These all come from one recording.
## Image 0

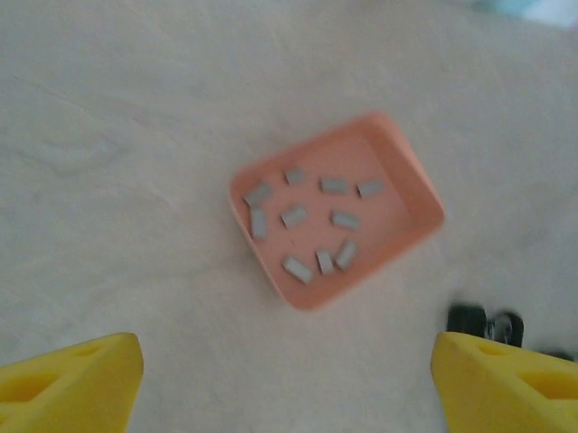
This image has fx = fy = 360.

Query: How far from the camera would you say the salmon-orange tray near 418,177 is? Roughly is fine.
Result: 35 centimetres
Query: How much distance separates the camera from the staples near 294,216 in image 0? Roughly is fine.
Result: 33 centimetres
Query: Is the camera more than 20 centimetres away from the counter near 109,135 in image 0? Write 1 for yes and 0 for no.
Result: 1
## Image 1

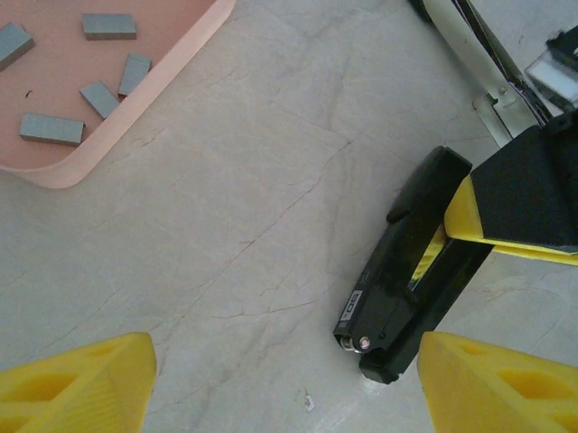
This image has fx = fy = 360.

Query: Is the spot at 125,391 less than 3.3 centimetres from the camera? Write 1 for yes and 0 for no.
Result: 0
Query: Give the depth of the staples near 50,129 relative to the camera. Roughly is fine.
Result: 18 centimetres
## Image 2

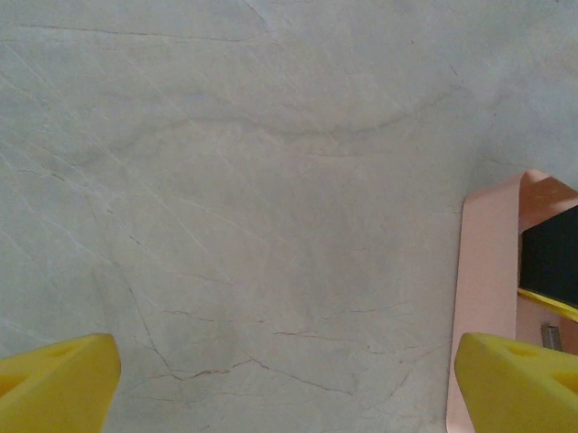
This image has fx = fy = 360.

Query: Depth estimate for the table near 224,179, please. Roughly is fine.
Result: 18 centimetres
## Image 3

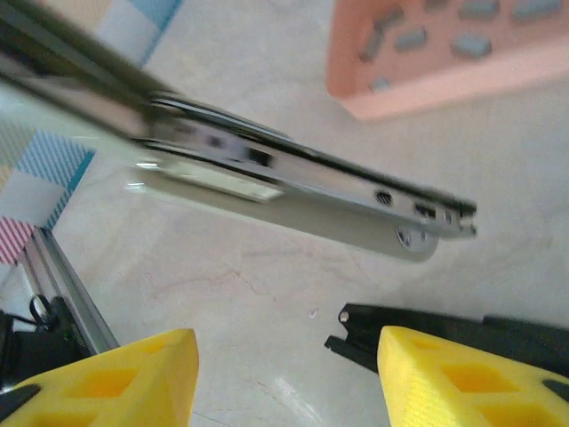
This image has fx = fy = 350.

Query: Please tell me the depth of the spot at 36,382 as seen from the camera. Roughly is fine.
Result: 7 centimetres
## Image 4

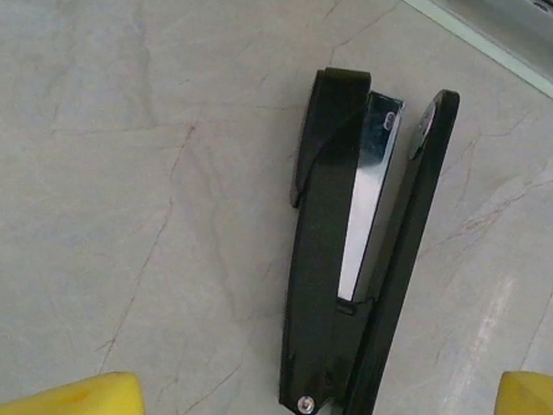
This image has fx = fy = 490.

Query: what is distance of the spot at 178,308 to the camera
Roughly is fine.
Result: 20 centimetres
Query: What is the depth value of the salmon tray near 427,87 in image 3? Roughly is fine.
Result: 24 centimetres
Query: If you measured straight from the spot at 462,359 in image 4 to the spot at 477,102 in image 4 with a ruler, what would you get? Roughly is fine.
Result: 13 centimetres
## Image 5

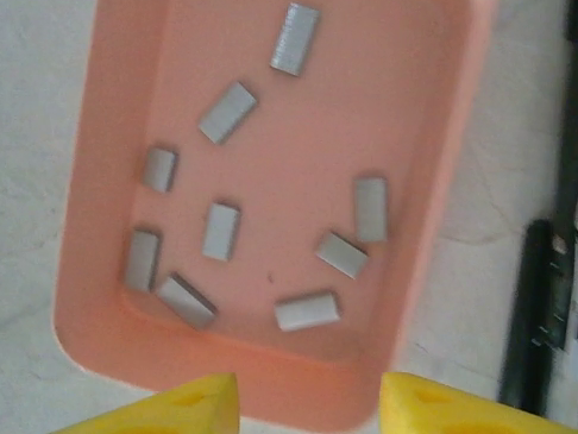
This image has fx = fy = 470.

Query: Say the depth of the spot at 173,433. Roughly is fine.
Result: 7 centimetres
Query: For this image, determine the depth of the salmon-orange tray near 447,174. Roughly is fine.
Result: 16 centimetres
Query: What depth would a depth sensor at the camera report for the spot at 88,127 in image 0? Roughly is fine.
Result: 31 centimetres
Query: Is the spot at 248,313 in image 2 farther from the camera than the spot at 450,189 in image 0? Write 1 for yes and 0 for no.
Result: 0
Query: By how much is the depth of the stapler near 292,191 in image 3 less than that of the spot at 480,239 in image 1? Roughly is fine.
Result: 5 centimetres
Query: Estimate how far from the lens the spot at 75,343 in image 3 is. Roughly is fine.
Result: 43 centimetres
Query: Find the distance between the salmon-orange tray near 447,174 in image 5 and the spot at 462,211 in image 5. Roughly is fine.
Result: 5 centimetres
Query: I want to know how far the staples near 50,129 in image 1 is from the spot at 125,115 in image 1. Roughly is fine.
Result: 4 centimetres
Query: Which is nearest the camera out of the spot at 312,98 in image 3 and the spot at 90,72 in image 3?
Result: the spot at 90,72 in image 3
